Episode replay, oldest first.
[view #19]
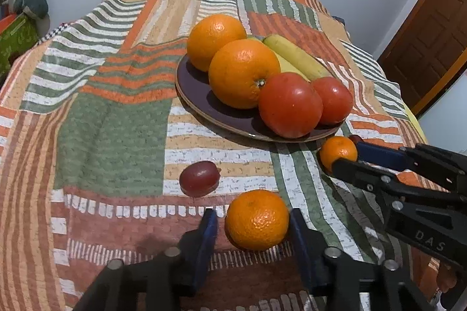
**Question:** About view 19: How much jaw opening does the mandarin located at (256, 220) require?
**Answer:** The estimated width of the mandarin located at (256, 220) is 37 millimetres.

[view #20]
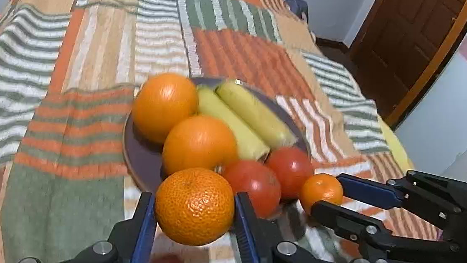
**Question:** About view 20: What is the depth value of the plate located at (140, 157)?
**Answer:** The distance from the camera to the plate located at (140, 157) comes out to 229 millimetres.

